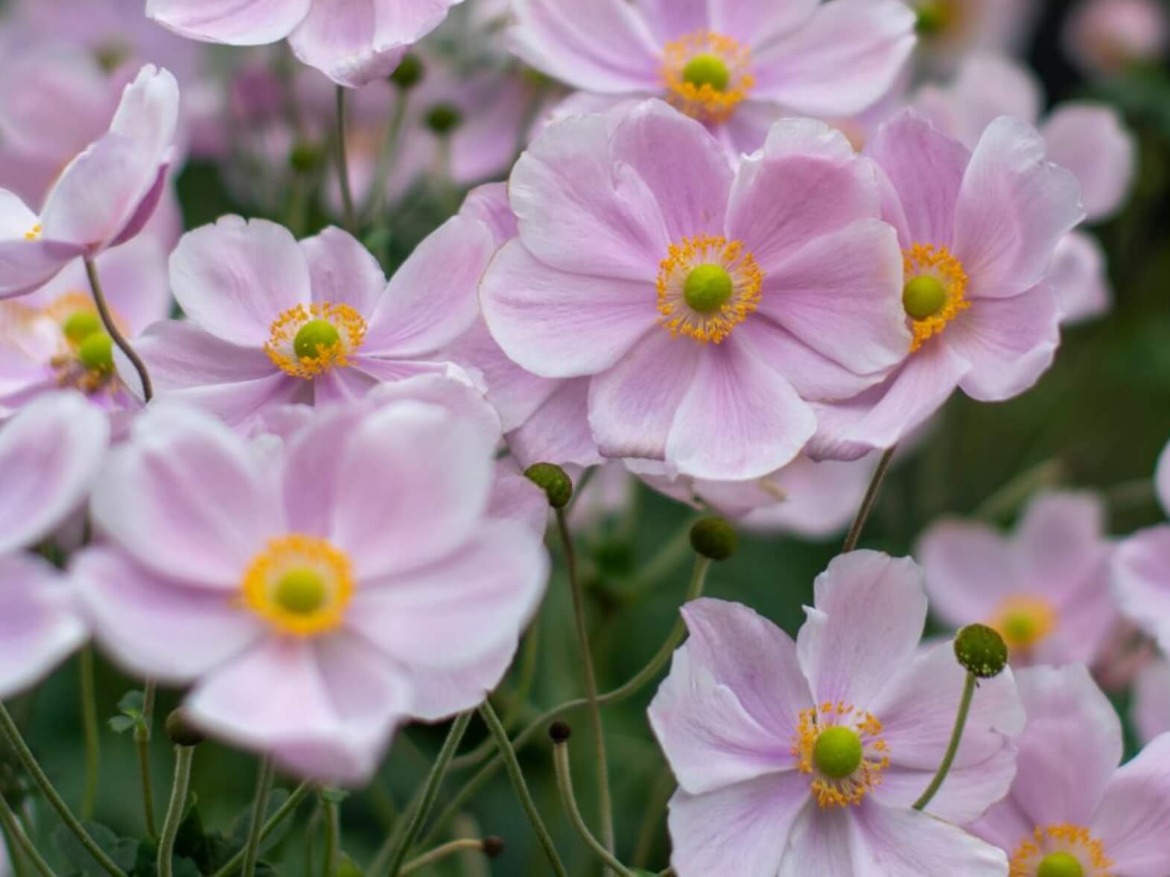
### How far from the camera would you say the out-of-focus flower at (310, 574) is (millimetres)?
386 millimetres

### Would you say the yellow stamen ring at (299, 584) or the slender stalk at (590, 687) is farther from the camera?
The slender stalk

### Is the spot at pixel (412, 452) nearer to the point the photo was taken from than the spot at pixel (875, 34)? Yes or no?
Yes

